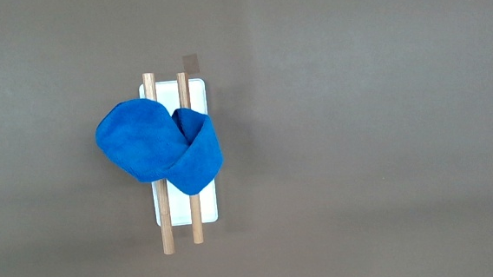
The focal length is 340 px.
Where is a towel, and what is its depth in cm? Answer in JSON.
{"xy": [156, 145], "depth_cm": 39.1}
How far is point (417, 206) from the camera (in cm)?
60.7
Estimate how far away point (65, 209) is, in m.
0.580
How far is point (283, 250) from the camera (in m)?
0.612
